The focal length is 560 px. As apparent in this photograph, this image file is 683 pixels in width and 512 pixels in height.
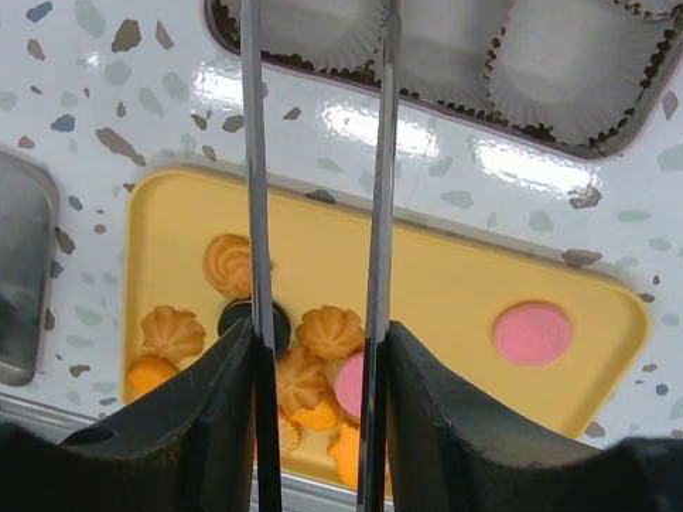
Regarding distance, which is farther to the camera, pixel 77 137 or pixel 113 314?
pixel 113 314

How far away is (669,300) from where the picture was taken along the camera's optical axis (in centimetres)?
32.0

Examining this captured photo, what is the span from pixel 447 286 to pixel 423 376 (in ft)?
0.765

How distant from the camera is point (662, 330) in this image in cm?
33.0

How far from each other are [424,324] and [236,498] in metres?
0.250

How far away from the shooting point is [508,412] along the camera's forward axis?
0.285ft

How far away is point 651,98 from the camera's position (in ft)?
0.733

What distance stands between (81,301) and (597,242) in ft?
1.062

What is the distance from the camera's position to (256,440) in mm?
126

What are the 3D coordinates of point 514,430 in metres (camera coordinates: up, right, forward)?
(-0.024, 0.024, 0.077)

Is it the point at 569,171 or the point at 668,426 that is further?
the point at 668,426

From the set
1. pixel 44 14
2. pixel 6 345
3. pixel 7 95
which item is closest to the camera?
pixel 44 14

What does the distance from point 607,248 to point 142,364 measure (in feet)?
0.982

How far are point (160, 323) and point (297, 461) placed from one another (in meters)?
0.151

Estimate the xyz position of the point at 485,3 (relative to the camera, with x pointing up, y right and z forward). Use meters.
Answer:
(0.102, 0.058, 0.227)

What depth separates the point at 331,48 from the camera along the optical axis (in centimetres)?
25.3

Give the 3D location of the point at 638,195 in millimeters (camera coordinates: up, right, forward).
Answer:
(31, 154, 291)

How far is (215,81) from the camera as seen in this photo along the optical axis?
285mm

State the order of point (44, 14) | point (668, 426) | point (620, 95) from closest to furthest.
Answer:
point (620, 95) → point (44, 14) → point (668, 426)

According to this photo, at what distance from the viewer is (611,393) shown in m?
0.358

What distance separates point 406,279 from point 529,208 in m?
0.079

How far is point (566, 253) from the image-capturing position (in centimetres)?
31.2

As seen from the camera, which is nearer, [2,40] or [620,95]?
[620,95]
